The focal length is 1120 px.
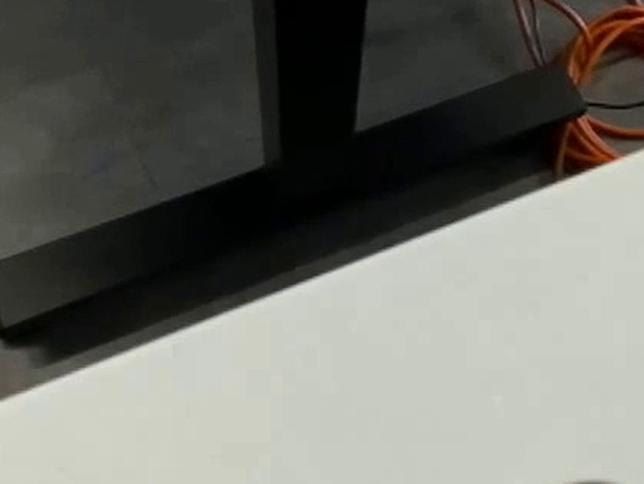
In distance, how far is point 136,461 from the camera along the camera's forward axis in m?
0.219

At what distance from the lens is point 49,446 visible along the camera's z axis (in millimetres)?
220

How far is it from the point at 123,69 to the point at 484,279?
99.9 centimetres

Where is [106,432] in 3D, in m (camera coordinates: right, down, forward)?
(-0.039, 0.036, 0.221)

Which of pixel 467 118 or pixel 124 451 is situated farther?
pixel 467 118

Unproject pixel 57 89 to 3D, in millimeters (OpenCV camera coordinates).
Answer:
(-246, -145, 1183)

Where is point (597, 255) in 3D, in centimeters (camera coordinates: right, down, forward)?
(5.9, 0.2, 23.6)

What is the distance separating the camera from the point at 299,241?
113.7cm

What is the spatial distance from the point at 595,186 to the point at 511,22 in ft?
3.307

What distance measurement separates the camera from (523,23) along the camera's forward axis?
1207 mm

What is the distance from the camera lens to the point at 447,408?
0.224 meters

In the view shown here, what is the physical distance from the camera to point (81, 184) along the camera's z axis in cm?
115.3

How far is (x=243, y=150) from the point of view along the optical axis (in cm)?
116.7

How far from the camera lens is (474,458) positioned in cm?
22.1

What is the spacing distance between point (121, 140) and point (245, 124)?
11.7cm

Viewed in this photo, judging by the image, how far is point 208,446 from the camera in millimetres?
221

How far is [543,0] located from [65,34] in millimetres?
486

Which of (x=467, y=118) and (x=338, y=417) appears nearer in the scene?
(x=338, y=417)

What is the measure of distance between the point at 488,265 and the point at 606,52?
101.6 centimetres

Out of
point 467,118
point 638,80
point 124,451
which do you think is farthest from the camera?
point 638,80

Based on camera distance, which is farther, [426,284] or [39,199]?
[39,199]

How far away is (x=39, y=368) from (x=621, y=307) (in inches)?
36.50

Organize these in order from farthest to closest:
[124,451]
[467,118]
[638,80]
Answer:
1. [638,80]
2. [467,118]
3. [124,451]
